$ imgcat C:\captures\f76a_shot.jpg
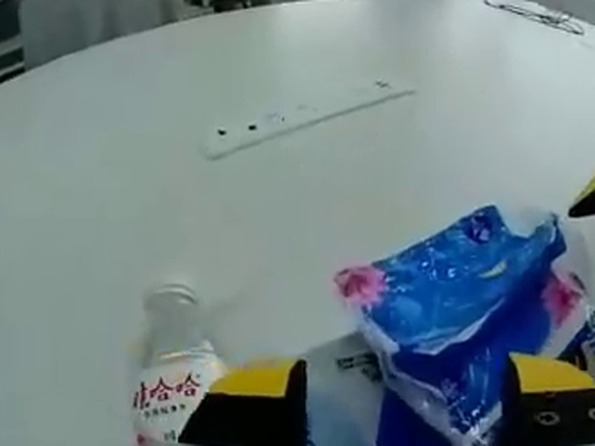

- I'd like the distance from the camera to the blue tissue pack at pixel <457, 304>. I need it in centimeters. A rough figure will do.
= 16
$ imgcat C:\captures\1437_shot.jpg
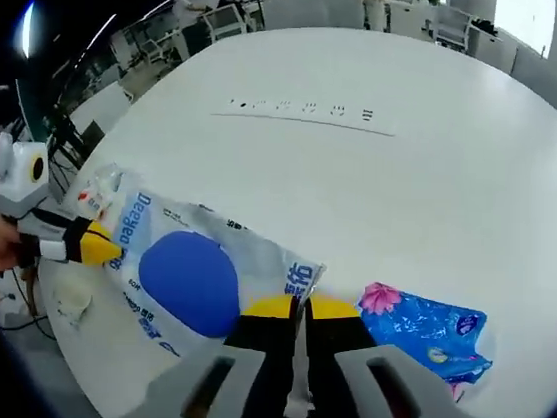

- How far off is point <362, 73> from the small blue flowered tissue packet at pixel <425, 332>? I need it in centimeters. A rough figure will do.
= 41
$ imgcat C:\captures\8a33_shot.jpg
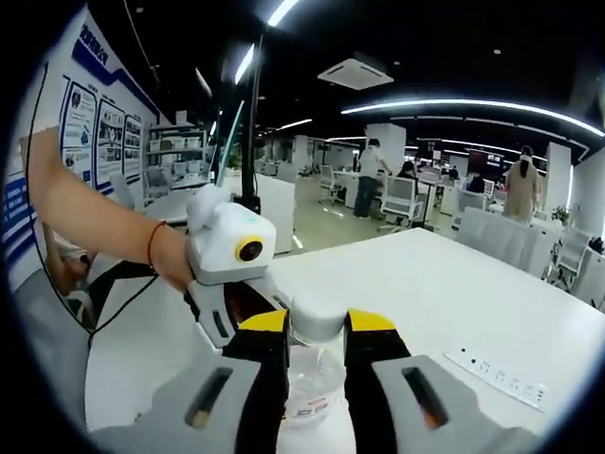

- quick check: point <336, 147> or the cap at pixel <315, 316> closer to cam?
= cap at pixel <315, 316>
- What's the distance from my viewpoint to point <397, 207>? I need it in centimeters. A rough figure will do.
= 261
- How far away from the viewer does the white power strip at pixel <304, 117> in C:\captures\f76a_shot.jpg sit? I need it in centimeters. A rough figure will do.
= 41
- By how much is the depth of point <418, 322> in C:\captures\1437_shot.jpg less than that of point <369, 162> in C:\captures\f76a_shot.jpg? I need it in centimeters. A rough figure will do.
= 22
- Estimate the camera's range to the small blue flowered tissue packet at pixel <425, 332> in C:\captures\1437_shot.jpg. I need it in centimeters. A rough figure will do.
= 11
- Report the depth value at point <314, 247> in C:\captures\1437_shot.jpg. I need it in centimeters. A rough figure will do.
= 18
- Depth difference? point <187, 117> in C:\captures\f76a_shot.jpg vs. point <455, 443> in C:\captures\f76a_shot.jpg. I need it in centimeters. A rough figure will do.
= 29
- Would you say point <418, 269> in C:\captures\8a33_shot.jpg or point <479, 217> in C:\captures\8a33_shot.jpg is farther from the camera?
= point <479, 217> in C:\captures\8a33_shot.jpg
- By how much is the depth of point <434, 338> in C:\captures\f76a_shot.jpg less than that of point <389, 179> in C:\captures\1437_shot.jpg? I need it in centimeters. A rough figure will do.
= 5
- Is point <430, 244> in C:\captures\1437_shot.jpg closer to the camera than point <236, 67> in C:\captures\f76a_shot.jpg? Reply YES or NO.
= YES
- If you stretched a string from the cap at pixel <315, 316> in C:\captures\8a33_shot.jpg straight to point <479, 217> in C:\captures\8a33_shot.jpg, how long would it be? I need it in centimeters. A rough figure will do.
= 100
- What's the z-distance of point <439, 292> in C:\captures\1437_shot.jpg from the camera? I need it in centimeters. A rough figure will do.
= 13
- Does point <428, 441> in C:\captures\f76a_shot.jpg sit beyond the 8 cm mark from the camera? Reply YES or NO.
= YES
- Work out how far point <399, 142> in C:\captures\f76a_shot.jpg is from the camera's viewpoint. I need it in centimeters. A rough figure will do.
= 37
